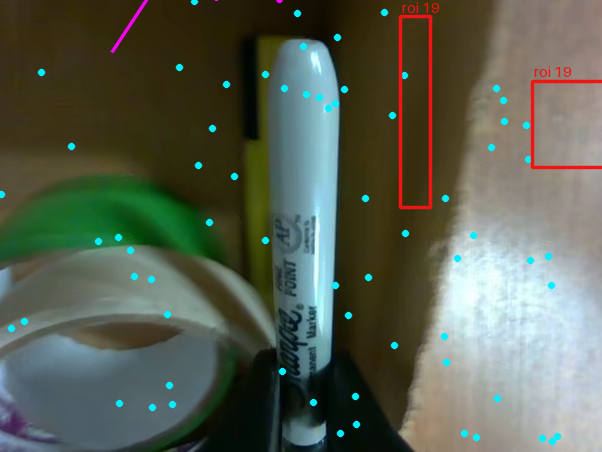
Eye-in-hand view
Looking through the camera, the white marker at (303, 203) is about 6.8 centimeters away.
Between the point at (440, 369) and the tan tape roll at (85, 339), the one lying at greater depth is the point at (440, 369).
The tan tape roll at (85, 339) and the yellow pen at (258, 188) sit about 9.6 centimeters from each other.
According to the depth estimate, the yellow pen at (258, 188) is 16.2 centimeters from the camera.
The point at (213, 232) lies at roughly 16.9 centimeters from the camera.
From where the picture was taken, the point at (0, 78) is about 13.2 centimeters away.
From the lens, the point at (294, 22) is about 14.0 centimeters away.
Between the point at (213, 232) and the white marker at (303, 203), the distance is 10.7 centimeters.
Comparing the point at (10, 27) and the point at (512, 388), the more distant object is the point at (512, 388).
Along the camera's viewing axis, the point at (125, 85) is 13.9 centimeters out.
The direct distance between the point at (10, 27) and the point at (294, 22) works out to 8.9 centimeters.
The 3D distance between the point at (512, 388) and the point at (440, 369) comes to 6.0 centimeters.
